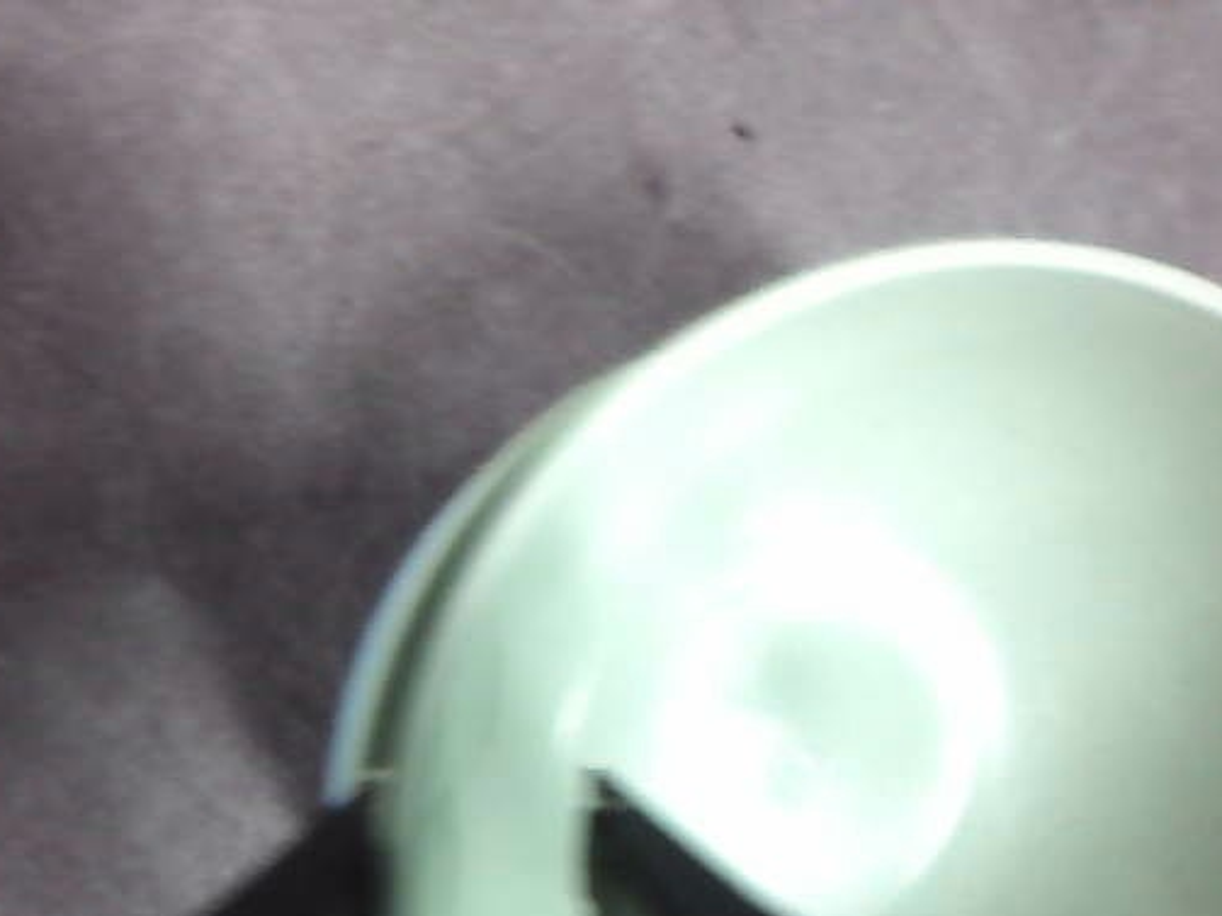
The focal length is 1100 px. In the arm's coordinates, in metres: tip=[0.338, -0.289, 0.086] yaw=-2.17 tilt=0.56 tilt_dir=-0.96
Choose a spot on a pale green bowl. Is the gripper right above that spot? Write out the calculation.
Pale green bowl: at (873, 572)
Where the gripper would land: (459, 802)
Error right in the image: about 0.076 m
Error up in the image: about 0.037 m
Image right, in the arm's axes = (cos(yaw), sin(yaw)) = (cos(-2.17), sin(-2.17)) = (-0.564, -0.826)
Image up, in the arm's axes = (-sin(yaw), cos(yaw)) = (0.826, -0.564)
Move = error right * image right + error up * image up = 0.076 * (-0.564, -0.826) + 0.037 * (0.826, -0.564) = (-0.012, -0.084) m
New position = tip + move = (0.338, -0.289) + (-0.012, -0.084) = (0.326, -0.373) m
Length of the move = sqrt((-0.012)^2 + (-0.084)^2) = 0.085 m
Lined up (within 0.02 m)? 0.085 >= 0.02, so no
